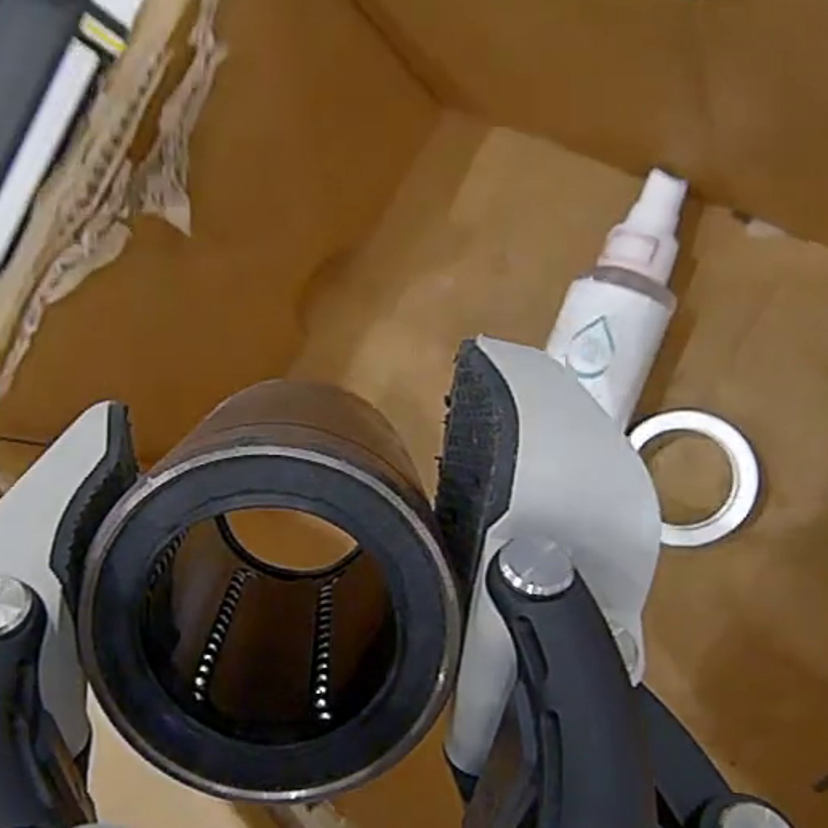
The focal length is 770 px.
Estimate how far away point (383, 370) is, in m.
0.366
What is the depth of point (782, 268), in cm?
27.9
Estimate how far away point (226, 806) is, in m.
0.183
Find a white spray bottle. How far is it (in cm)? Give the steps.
Location: (628, 297)
Edge pixels: (580, 277), (672, 314)
Apparent size = sqrt((672 - 580)^2 + (314 - 277)^2) = 99 px
True size ≈ 3.6 cm
Distance = focal length * true size / apparent size = 770 * 3.6 / 99 = 28.0 cm
